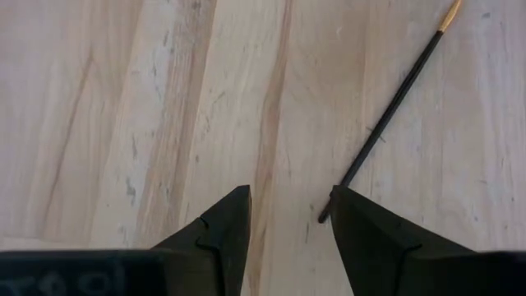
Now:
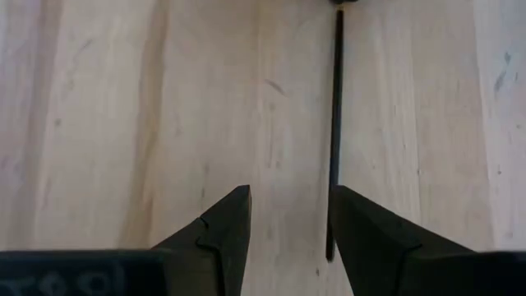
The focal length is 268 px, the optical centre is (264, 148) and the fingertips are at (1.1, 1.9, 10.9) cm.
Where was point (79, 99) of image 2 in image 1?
[213, 140]
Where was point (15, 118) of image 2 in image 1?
[168, 154]
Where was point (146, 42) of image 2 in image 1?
[266, 94]
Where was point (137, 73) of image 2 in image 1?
[258, 120]
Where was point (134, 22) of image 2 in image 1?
[258, 78]
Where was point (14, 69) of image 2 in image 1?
[169, 115]
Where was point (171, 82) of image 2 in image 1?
[285, 128]
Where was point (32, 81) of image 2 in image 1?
[181, 125]
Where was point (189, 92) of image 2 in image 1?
[300, 136]
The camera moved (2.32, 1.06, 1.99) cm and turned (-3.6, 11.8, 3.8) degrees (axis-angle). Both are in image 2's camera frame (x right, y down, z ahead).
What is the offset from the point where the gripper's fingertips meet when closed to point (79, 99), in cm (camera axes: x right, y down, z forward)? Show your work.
Same point in image 1: (213, 140)
Lens distortion: small
With the camera's turn undone = (213, 140) rotated by (3.6, -11.8, -3.8) degrees = (151, 128)
Disparity in x = 151 − 79 = 72 px
Pixels from centre = 151 − 264 = -113 px
Depth = (focal length × move right − pixels from centre × move ahead) ÷ disparity = (268 × 2.32 − (-113) × 1.99) ÷ 72 = (621.76 − (-224.87)) ÷ 72 = 846.63 ÷ 72 = 11.8 cm
Right of the camera ≈ -8.3 cm
Down from the camera ≈ -2.2 cm
Offset = (right, down, depth) − fingertips = (-8.3, -2.2, 11.8) − (1.1, 1.9, 10.9) = (-9.4, -4.1, 0.9) cm
Between the fingers? no
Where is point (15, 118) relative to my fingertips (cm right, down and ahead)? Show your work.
Same point in image 1: (168, 154)
Lens distortion: small
With the camera's turn undone = (168, 154) rotated by (3.6, -11.8, -3.8) degrees = (100, 146)
Disparity in x = 100 − 15 = 85 px
Pixels from centre = 100 − 264 = -164 px
Depth = (focal length × move right − pixels from centre × move ahead) ÷ disparity = (268 × 2.32 − (-164) × 1.99) ÷ 85 = (621.76 − (-326.36)) ÷ 85 = 948.12 ÷ 85 = 11.2 cm
Right of the camera ≈ -10.6 cm
Down from the camera ≈ -1.3 cm
Offset = (right, down, depth) − fingertips = (-10.6, -1.3, 11.2) − (1.1, 1.9, 10.9) = (-11.7, -3.2, 0.3) cm
Between the fingers? no
